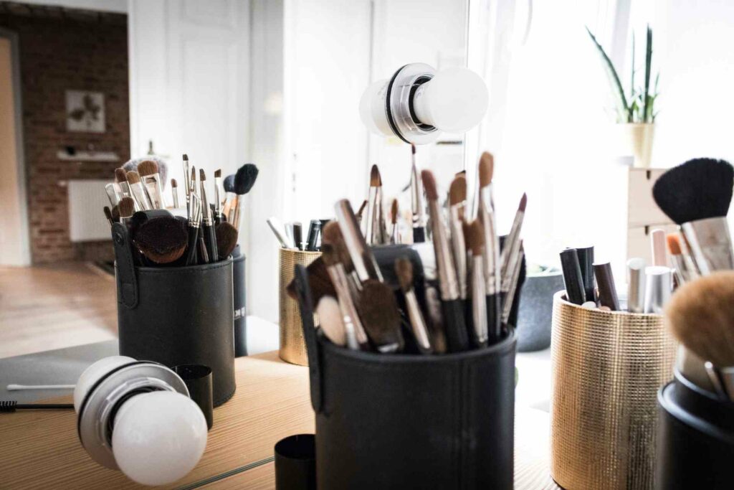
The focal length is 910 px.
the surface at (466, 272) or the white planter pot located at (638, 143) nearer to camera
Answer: the surface at (466, 272)
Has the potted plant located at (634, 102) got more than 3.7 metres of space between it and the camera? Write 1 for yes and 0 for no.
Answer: 0
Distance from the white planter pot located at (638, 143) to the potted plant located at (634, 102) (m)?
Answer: 0.13 metres
